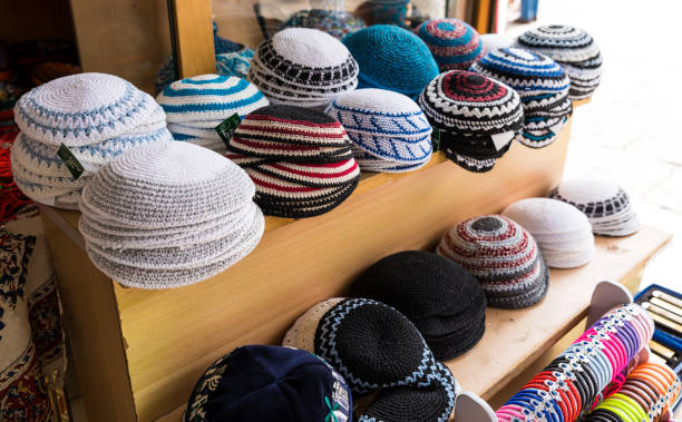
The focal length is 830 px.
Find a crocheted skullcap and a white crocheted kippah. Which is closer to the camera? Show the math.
Crocheted skullcap: at (363, 343), depth ≈ 102.5 cm
White crocheted kippah: at (83, 109), depth ≈ 87.7 cm
Comparison: 87.7 < 102.5
Closer: white crocheted kippah
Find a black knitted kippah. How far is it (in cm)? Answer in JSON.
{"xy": [429, 297], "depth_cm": 112.8}
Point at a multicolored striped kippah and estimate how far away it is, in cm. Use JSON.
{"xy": [295, 160], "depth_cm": 92.7}
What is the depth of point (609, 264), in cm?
140.3
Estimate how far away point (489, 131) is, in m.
1.117
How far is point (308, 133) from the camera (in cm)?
93.0
